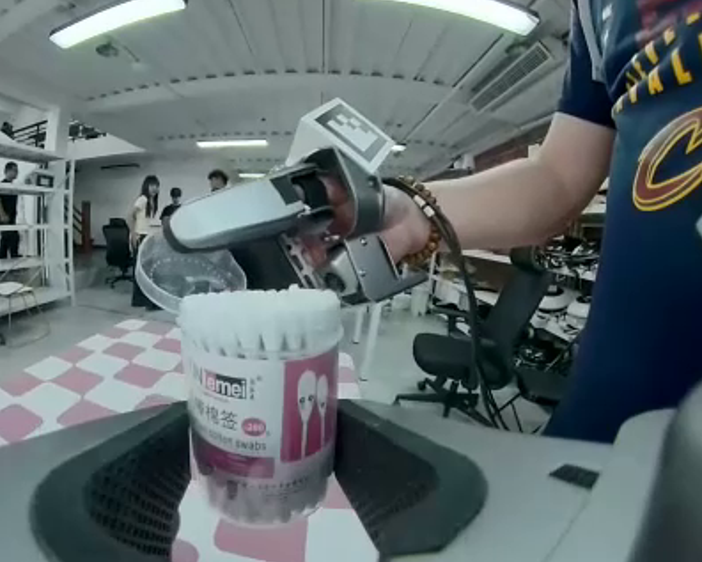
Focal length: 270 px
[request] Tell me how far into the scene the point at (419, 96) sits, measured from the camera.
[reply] 296.1 cm
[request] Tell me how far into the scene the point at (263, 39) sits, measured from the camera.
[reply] 197.7 cm
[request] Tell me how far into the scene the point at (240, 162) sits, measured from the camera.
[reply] 534.1 cm
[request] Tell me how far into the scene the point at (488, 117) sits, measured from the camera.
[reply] 359.1 cm
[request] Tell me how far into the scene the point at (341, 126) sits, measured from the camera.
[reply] 18.9 cm
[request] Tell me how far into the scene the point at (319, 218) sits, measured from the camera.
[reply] 19.1 cm
